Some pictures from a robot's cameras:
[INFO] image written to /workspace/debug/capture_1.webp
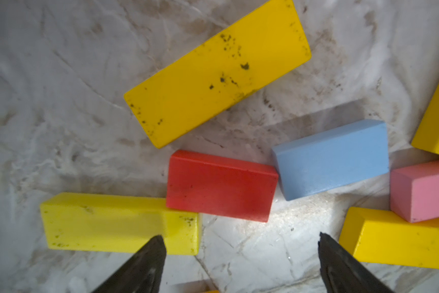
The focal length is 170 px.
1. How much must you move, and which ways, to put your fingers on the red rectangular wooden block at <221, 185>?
left: 1.1 centimeters, then up: 2.5 centimeters, then forward: 1.6 centimeters
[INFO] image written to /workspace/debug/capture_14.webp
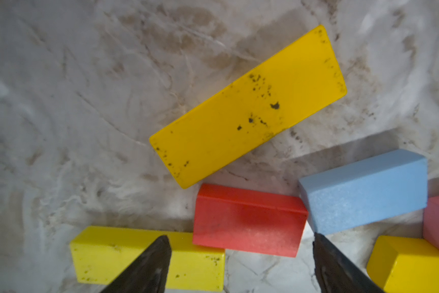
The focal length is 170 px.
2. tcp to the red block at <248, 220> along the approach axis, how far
0.5 centimeters
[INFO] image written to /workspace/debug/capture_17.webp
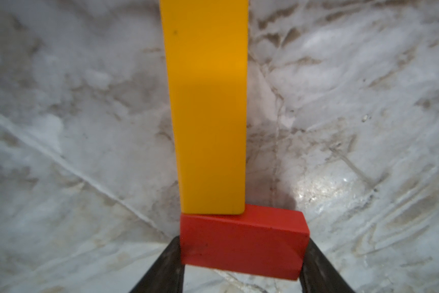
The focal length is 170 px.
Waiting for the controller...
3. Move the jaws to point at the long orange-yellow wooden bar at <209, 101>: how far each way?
left: 1.2 centimeters, then up: 7.3 centimeters
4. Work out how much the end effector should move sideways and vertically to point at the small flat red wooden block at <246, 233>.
right: 0.2 centimeters, then up: 1.8 centimeters
